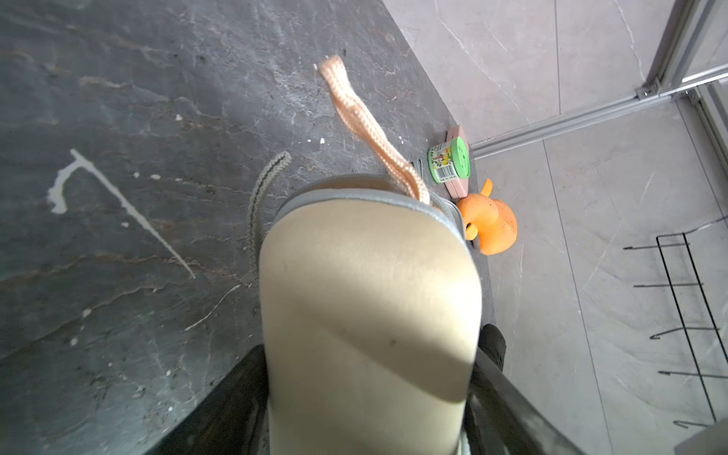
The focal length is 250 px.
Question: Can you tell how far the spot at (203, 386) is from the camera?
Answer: about 12.8 cm

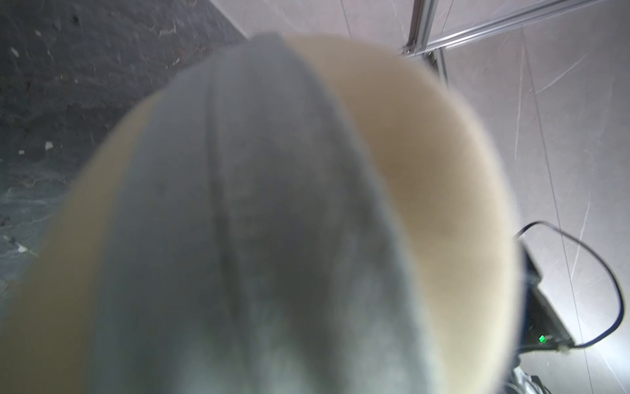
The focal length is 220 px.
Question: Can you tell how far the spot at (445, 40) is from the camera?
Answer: about 65.1 cm

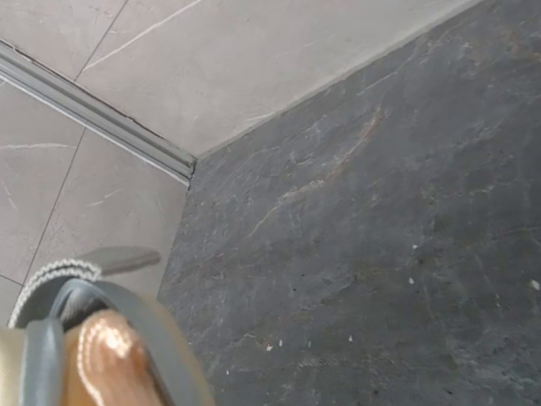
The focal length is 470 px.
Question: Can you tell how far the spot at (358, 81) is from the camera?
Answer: about 51.9 cm

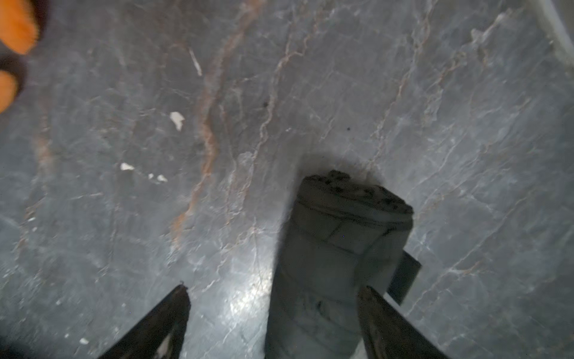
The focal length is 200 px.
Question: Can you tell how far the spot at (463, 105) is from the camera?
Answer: about 12.0 cm

